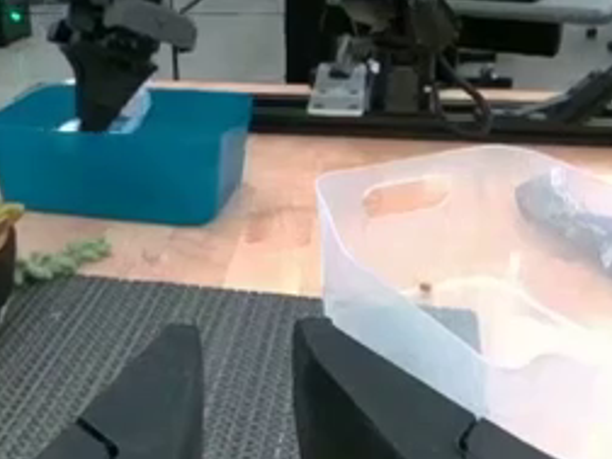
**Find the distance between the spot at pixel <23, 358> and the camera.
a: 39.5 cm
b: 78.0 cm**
a

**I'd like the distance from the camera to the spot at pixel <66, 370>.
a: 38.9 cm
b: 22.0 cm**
a

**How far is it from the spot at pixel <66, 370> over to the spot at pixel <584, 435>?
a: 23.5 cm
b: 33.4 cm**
a

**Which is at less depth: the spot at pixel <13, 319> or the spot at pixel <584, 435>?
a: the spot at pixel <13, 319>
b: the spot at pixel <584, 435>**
b

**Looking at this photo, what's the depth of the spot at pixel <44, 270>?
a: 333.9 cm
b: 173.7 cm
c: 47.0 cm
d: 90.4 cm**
c

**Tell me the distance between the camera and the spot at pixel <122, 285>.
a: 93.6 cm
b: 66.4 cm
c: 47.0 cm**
c

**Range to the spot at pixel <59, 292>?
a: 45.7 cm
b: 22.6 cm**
a

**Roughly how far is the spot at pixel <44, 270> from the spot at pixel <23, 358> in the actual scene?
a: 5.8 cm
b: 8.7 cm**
b

